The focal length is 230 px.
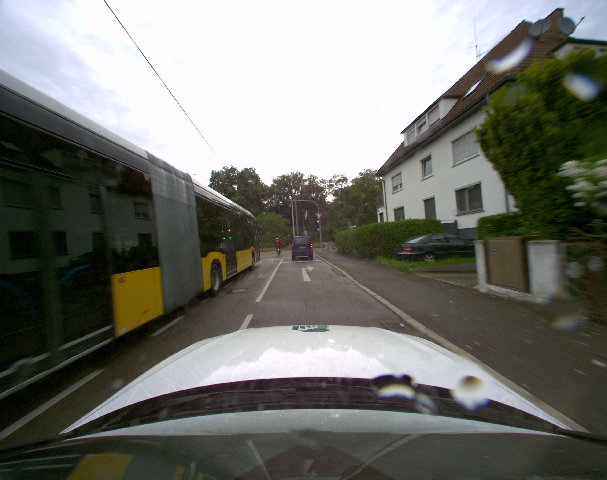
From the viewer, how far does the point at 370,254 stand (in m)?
13.3

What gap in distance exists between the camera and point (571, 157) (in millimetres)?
4168

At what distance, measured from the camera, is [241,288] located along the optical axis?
24.6ft

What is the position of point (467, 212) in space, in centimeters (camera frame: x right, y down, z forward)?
(881, -141, 1255)

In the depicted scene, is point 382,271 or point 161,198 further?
point 382,271

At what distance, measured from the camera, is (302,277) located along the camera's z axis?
9.17 meters

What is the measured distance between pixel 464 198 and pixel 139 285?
14956 mm

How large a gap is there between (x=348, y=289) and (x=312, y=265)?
627 cm

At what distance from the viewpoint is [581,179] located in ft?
11.7

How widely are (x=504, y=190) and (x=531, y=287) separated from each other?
230 centimetres

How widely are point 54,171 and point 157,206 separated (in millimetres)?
1734

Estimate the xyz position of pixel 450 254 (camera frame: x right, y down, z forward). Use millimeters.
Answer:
(6315, 691, 10042)

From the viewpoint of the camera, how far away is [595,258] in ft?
13.7

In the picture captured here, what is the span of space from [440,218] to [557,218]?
10726 mm

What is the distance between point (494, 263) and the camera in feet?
16.7

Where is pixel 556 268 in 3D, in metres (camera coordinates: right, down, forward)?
(4.37, 0.51, 3.99)

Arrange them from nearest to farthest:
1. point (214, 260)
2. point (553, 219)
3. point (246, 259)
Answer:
point (553, 219), point (214, 260), point (246, 259)

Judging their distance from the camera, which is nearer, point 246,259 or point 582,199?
point 582,199

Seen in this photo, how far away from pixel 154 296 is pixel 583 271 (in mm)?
7488

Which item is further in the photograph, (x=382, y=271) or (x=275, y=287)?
(x=382, y=271)

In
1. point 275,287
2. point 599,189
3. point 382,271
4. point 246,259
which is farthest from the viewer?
point 246,259

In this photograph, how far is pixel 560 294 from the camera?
411cm

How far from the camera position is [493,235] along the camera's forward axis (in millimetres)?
5365
